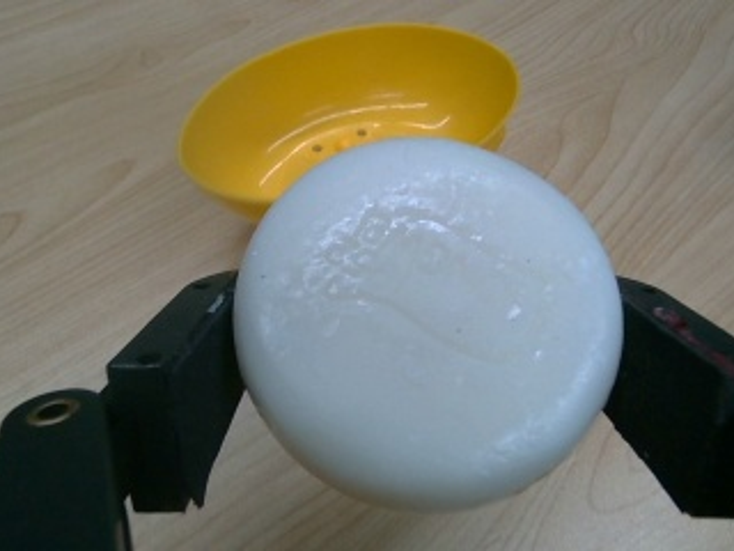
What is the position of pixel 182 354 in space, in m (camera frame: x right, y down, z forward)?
(-0.025, 0.011, 0.068)

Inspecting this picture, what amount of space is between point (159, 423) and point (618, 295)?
72mm

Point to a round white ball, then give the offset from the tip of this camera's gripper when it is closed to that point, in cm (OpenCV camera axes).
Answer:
[425,322], offset (-0.1, -0.1, -4.0)

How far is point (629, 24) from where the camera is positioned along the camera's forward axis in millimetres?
303

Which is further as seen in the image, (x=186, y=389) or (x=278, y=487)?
(x=278, y=487)

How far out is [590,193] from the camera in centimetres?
23.4

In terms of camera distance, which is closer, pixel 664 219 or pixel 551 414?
pixel 551 414

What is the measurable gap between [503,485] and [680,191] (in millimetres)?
227

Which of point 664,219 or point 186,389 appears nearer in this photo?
point 186,389

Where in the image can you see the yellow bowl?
(349, 109)

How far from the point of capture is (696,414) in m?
0.069

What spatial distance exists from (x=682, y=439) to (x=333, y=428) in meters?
0.051

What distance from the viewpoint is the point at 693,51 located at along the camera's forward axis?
0.295 metres

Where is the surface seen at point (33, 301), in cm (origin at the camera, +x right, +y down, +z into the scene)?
(-12.5, 1.0, 18.6)

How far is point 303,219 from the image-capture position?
0.080 metres

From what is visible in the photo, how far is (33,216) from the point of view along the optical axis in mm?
203

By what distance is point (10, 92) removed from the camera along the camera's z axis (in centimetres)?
23.4

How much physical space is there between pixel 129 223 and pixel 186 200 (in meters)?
0.025

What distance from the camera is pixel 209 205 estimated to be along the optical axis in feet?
0.699
